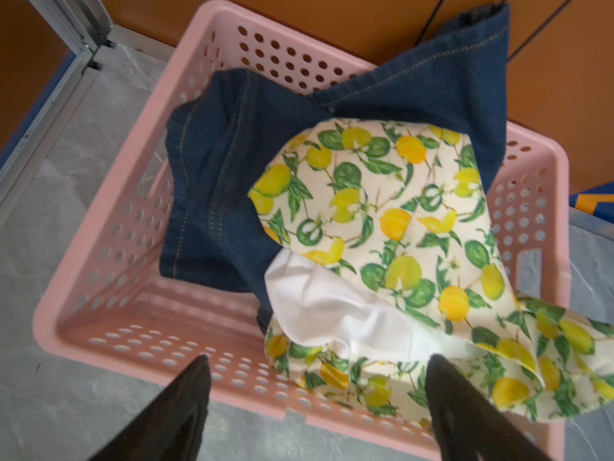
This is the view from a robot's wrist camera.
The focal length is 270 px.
Tell me whether the lemon-print skirt @ column 402, row 216 is left or right of the denim skirt @ column 233, row 171 in the image.
Answer:
right
Which vertical image direction should the gripper follow to line up with the denim skirt @ column 233, row 171?
Answer:
up
